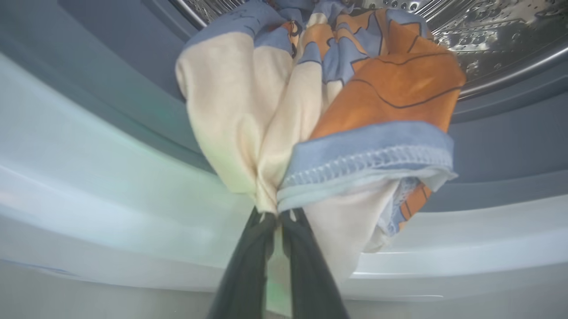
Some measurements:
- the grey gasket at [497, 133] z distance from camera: 116 mm
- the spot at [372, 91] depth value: 91 mm
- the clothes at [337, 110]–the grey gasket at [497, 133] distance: 103 mm
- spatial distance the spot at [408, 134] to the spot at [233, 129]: 62 mm
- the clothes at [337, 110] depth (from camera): 85 mm
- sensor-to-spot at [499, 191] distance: 99 mm
